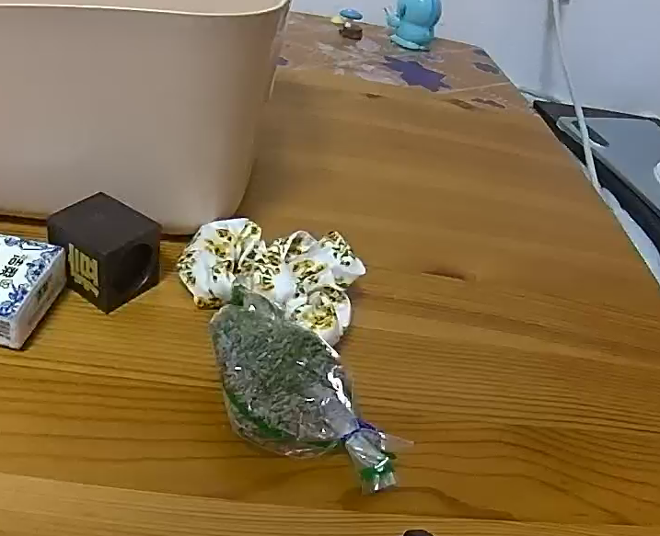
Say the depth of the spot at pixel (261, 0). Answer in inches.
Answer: 17 inches
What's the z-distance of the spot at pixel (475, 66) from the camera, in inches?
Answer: 28 inches
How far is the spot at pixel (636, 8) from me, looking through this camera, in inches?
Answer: 30 inches
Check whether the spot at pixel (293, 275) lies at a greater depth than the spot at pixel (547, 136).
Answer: no
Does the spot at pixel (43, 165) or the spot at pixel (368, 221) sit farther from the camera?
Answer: the spot at pixel (368, 221)
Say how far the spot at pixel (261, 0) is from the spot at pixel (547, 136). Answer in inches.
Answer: 11 inches
